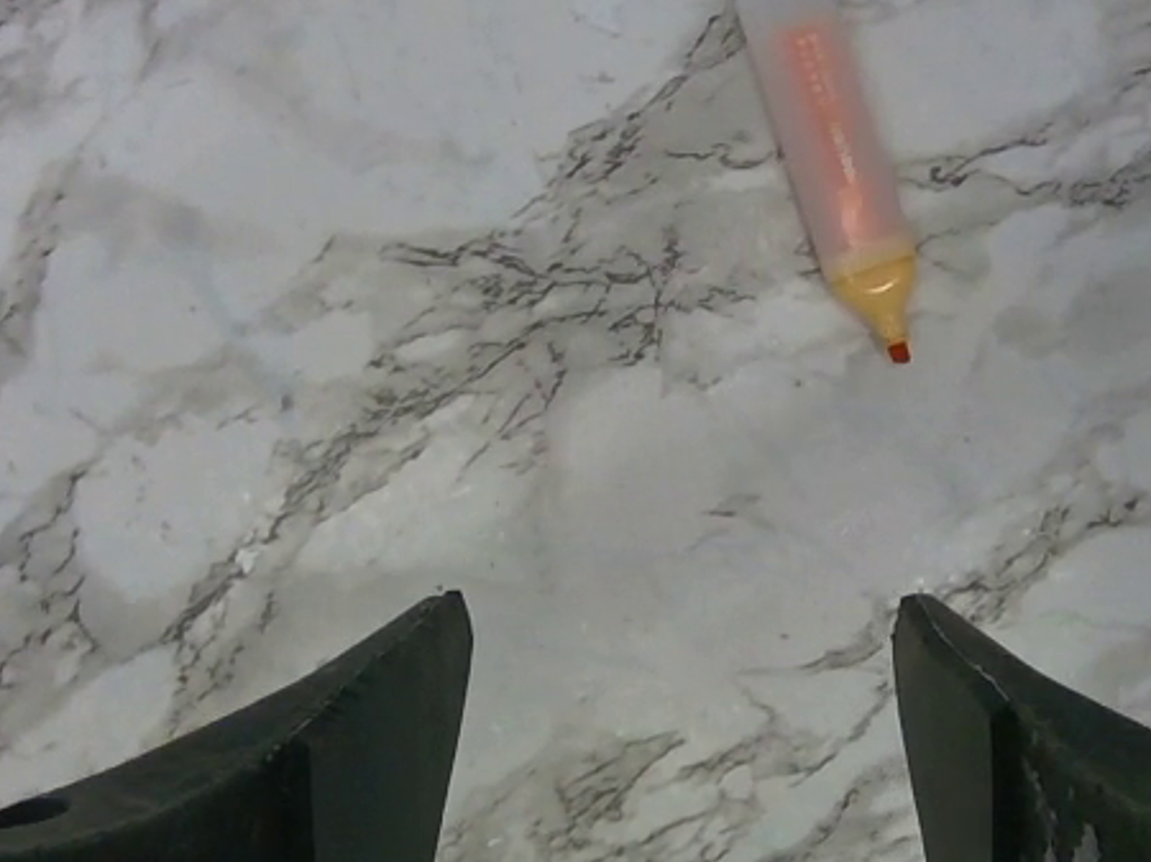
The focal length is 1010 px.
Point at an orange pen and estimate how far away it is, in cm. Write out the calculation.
Location: (829, 136)
Edge pixels: (788, 178), (883, 147)
Span in pixels = sqrt((883 - 788)**2 + (178 - 147)**2) = 100 px
True span ~ 2.5 cm
Depth = focal length * true span / span in pixels = 1010 * 2.5 / 100 = 25.2 cm
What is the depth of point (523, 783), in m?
0.285
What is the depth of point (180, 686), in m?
0.283
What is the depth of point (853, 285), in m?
0.254
